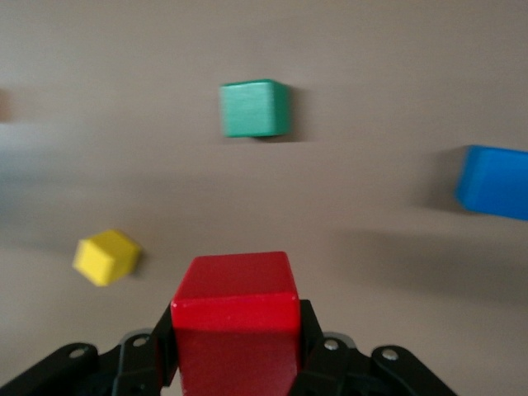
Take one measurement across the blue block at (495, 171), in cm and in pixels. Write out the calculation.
True size: about 4.9 cm
Endpoints: (490, 213), (498, 148)
Size in the image = sqrt((498 - 490)^2 + (213 - 148)^2) = 65 px
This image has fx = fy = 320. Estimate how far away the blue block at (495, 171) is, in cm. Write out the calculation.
Depth = focal length * true size / size in the image = 320 * 4.9 / 65 = 24.1 cm
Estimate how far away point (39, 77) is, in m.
0.444
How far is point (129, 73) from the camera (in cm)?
38.9
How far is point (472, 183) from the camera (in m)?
0.245
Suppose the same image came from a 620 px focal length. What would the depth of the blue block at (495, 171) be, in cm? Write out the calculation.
Depth = focal length * true size / size in the image = 620 * 4.9 / 65 = 46.7 cm
